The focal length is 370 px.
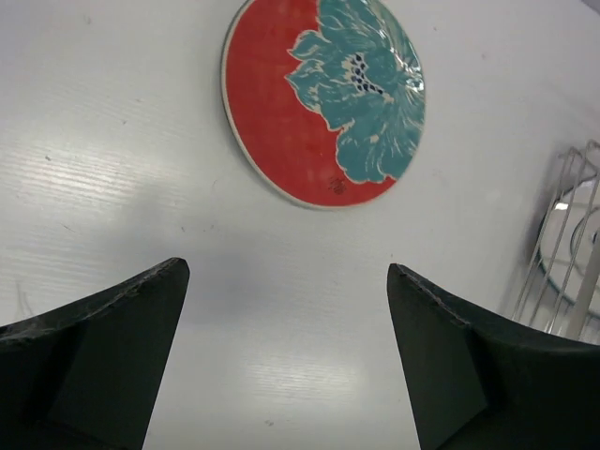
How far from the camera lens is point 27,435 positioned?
6.9cm

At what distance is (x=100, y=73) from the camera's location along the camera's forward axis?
29.5 cm

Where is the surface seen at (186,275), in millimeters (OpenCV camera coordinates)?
(-47, 19, 152)

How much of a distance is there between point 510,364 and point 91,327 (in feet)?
0.283

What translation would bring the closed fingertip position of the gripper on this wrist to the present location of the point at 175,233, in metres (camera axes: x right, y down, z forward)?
(-0.104, -0.012, 0.177)

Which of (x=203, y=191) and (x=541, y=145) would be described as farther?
(x=541, y=145)

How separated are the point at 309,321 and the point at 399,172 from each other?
7.09 inches

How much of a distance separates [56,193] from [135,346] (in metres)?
0.242

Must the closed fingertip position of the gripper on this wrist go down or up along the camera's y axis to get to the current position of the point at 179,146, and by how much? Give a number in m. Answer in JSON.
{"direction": "up", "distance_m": 0.089}

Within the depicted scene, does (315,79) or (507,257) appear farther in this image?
(507,257)

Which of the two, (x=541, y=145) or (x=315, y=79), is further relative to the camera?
(x=541, y=145)

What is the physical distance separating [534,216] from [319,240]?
1.111 ft

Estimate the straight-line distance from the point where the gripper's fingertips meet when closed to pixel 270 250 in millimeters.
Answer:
214

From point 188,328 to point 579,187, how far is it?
519 millimetres

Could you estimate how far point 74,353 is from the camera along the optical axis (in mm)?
78

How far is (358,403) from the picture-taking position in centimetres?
41.7

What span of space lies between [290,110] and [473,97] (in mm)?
261

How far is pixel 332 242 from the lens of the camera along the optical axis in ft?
1.276

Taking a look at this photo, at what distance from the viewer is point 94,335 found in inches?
3.35

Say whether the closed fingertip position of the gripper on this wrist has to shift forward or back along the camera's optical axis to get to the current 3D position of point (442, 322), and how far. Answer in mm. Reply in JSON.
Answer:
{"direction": "back", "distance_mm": 59}

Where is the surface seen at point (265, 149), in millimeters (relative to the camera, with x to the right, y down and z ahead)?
(-30, -70, 325)

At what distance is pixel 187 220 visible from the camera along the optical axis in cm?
33.0

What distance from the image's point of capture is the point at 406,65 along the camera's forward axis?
37.7 cm

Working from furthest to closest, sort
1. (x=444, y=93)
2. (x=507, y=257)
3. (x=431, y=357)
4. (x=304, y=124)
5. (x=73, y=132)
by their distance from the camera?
(x=507, y=257) > (x=444, y=93) > (x=304, y=124) > (x=73, y=132) > (x=431, y=357)

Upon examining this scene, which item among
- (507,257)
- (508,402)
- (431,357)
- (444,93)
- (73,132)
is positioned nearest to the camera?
(508,402)

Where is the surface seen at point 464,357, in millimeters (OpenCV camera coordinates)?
(35, 28, 78)

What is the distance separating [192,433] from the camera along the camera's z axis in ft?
1.129
